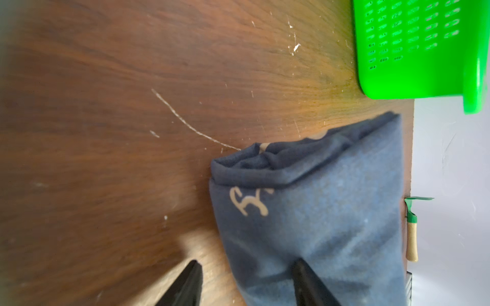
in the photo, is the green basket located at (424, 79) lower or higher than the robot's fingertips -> higher
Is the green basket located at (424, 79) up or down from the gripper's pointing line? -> up
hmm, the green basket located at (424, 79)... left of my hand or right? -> right
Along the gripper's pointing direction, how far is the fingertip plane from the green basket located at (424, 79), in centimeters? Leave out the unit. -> 13.6
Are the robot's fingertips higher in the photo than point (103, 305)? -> yes
